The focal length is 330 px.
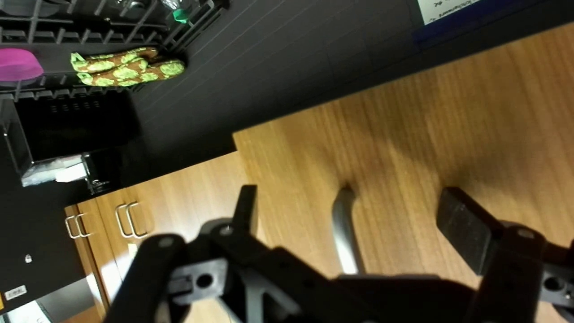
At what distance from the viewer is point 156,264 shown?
0.312 ft

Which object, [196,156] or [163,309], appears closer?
[163,309]

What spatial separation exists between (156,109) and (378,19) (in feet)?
2.933

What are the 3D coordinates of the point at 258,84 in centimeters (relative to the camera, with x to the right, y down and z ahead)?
(-7.8, -20.4, 86.3)

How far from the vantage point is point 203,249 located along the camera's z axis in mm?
110

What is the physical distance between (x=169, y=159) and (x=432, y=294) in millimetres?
1233

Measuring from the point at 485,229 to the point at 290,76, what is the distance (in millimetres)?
708

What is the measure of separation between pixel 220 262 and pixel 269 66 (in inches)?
30.45

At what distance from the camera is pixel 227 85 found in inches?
37.18

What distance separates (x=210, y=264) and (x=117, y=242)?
0.992 metres

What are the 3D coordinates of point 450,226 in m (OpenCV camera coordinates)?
(0.073, 0.029, 0.147)

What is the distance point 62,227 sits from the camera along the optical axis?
4.458 ft

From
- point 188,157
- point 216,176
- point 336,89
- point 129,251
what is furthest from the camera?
point 188,157

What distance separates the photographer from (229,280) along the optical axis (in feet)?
0.374

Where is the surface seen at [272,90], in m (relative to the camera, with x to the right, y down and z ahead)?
(-0.039, -0.181, 0.833)

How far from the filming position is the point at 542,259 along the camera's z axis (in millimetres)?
98

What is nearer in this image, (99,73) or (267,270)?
(267,270)

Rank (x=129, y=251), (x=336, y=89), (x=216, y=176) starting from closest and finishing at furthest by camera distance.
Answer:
(x=216, y=176), (x=336, y=89), (x=129, y=251)

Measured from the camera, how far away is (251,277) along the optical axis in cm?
9.1

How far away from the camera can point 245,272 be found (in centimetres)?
9.3

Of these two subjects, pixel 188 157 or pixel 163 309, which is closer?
pixel 163 309

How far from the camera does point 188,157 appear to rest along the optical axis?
1139 millimetres

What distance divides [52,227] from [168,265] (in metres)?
1.563
